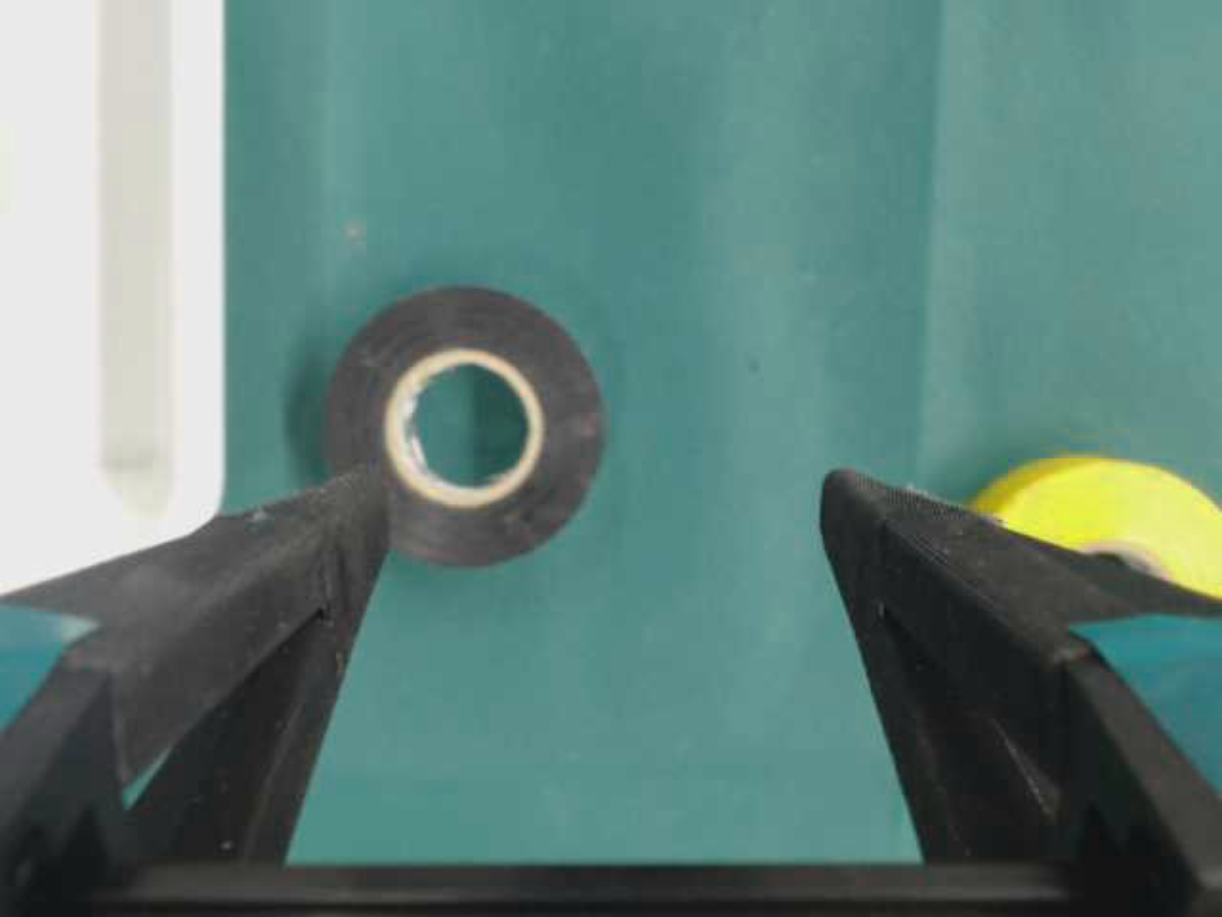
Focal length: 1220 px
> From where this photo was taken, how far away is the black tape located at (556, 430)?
285 millimetres
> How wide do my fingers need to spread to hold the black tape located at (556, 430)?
65 millimetres
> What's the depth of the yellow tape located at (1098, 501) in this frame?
290 millimetres
